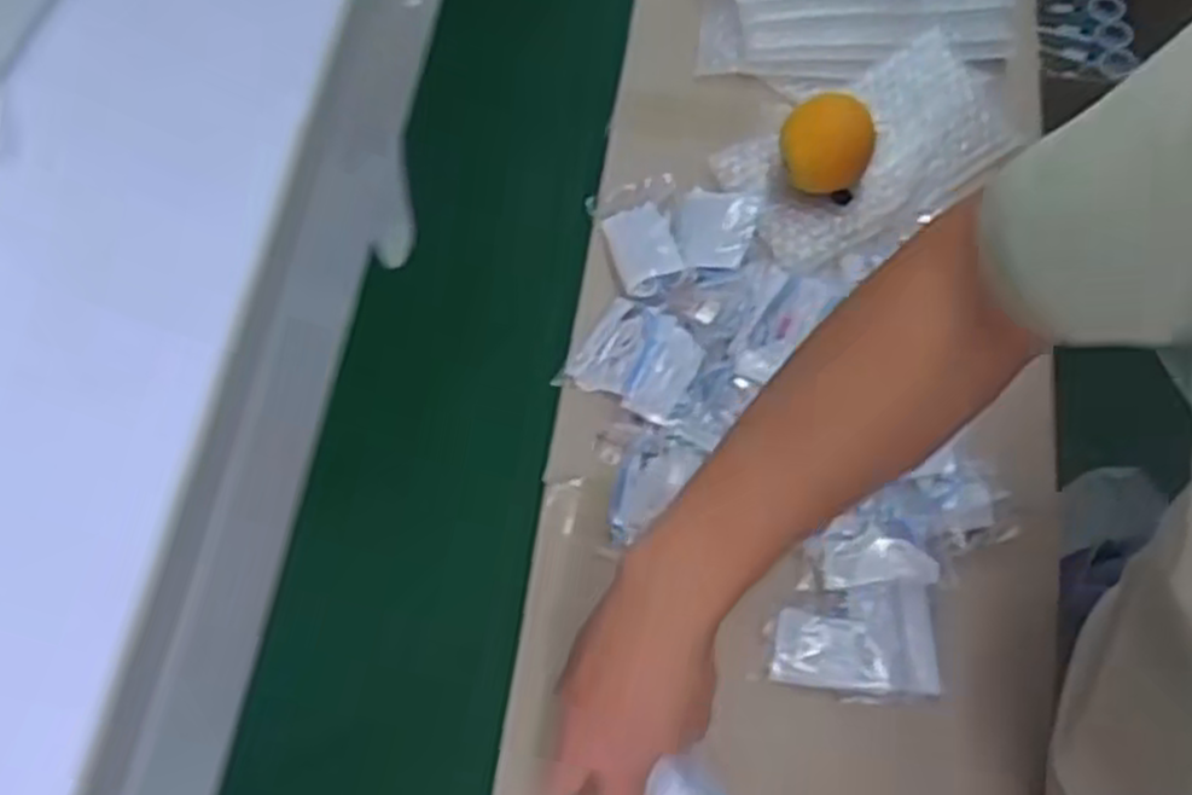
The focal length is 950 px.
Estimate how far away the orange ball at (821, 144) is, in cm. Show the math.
Opposite edges: (827, 91), (827, 197)
Real size ~ 7.8 cm
Size in pixels = 197 - 91 = 106 px
Distance = focal length * real size / size in pixels = 950 * 7.8 / 106 = 69.9 cm
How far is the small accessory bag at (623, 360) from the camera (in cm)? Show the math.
Opposite edges: (587, 336), (692, 382)
Real size ~ 8.0 cm
Size in pixels = sqrt((692 - 587)**2 + (382 - 336)**2) = 115 px
Distance = focal length * real size / size in pixels = 950 * 8.0 / 115 = 66.1 cm
